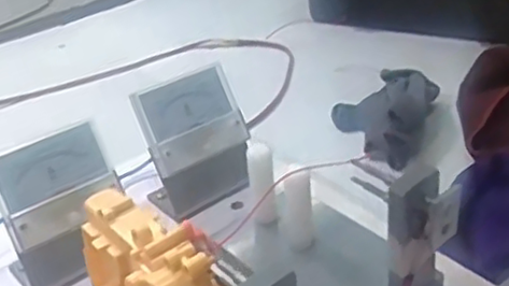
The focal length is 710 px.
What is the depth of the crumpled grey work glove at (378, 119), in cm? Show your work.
Opposite edges: (427, 78), (364, 151)
Real span ~ 9.0 cm
Apparent span = sqrt((427 - 364)**2 + (151 - 78)**2) = 96 px
Distance from the camera = focal length * real span / apparent span = 710 * 9.0 / 96 = 66.6 cm
